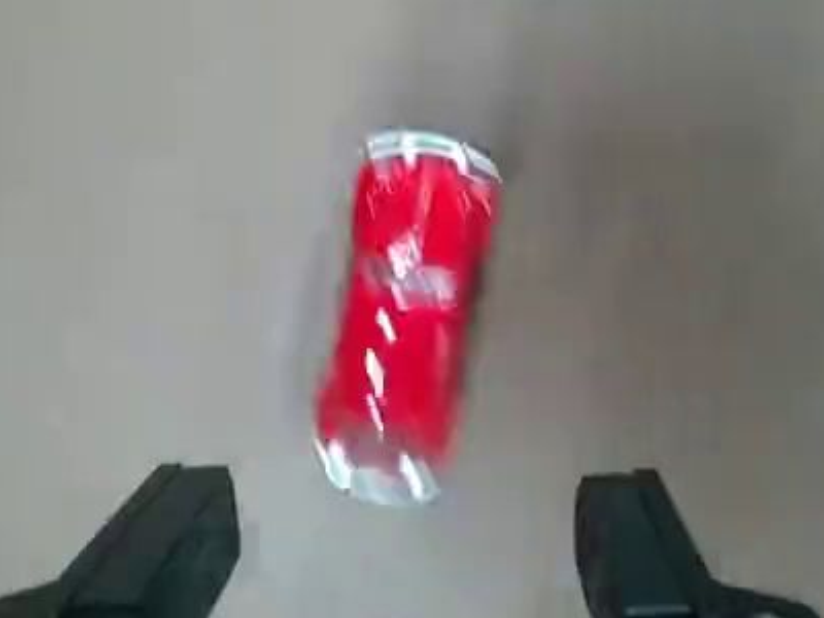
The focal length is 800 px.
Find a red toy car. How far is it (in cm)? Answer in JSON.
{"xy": [427, 188], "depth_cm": 23.0}
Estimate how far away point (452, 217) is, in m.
0.23
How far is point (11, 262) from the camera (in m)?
0.27
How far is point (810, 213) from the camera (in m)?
0.26
